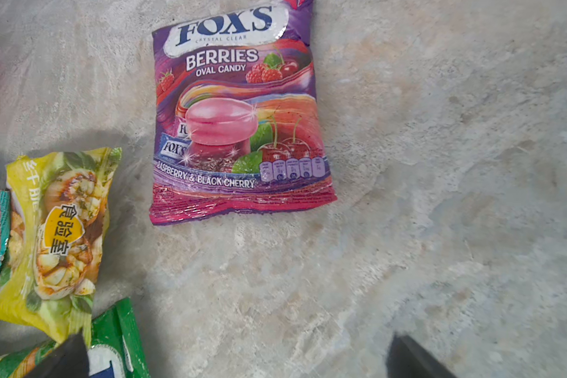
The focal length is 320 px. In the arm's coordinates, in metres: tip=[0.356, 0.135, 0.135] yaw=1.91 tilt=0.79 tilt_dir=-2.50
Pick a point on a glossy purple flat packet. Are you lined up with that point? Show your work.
Glossy purple flat packet: pixel (237, 109)
Where the gripper would land if it went straight down: (290, 307)
Gap right in the picture ~ -0.025 m
Gap up in the picture ~ 0.119 m
Picture right, in the arm's axes = (cos(yaw), sin(yaw)) = (cos(1.91), sin(1.91)) = (-0.333, 0.943)
Picture up, in the arm's axes = (-sin(yaw), cos(yaw)) = (-0.943, -0.333)
Move = gap right * picture right + gap up * picture up = -0.025 * (-0.333, 0.943) + 0.119 * (-0.943, -0.333) = (-0.104, -0.063) m
New position = tip + move = (0.356, 0.135) + (-0.104, -0.063) = (0.252, 0.072) m
Length of the move = sqrt((-0.104)**2 + (-0.063)**2) = 0.122 m
Lined up (within 0.02 m)? 0.122 >= 0.02, so no
